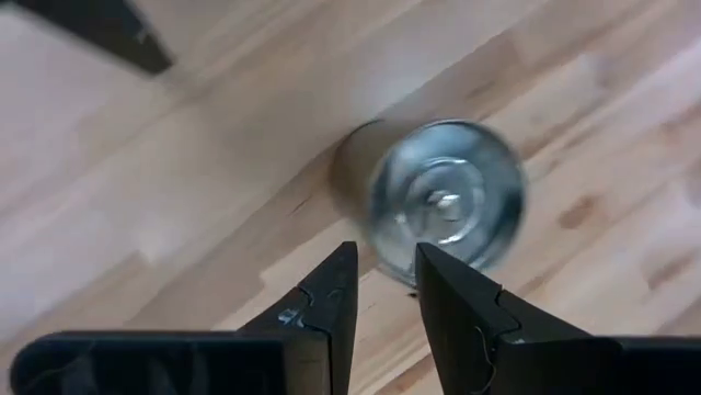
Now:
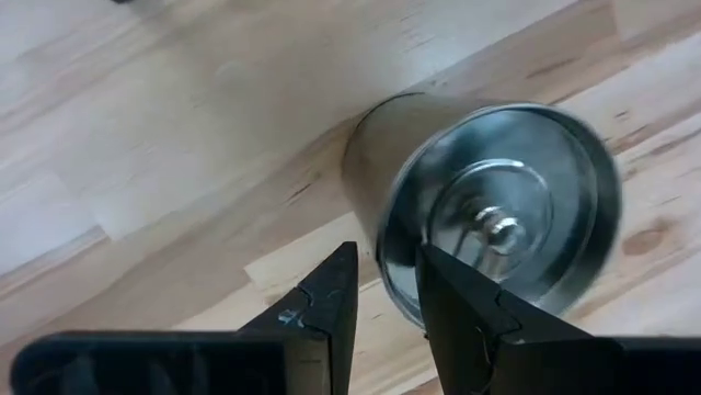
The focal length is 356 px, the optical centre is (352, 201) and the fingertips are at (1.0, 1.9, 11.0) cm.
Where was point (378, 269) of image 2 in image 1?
[373, 256]
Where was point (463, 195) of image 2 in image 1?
[421, 187]
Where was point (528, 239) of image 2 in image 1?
[469, 213]
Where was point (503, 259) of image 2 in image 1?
[452, 224]
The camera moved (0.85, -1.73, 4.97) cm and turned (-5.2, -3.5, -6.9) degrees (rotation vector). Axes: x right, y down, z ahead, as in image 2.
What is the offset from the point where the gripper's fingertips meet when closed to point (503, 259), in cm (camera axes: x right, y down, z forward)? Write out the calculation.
Same point in image 1: (452, 224)
Lens distortion: small
With the camera's turn undone = (452, 224) rotated by (5.2, 3.5, 6.9) degrees = (474, 205)
Shift in y = 205 - 259 = -54 px
Pixels from centre = 205 - 201 = 4 px
Depth = (focal length * move down - pixels from centre * move ahead) / shift = (356 * (-1.73) - 4 * 4.97) / (-54) = (-615.88 - 19.88) / (-54) = -635.76 / (-54) = 11.8 cm
Right of the camera = (x - centre x) * depth / focal length = (503 - 352) * 11.8 / 356 = 5.0 cm
Down from the camera = (y - centre y) * depth / focal length = (259 - 201) * 11.8 / 356 = 1.9 cm
From the fingertips = (right, down, depth) - fingertips = (5.0, 1.9, 11.8) - (1.0, 1.9, 11.0) = (4.0, 0.0, 0.8) cm
Is that point where the fingertips would close? maybe
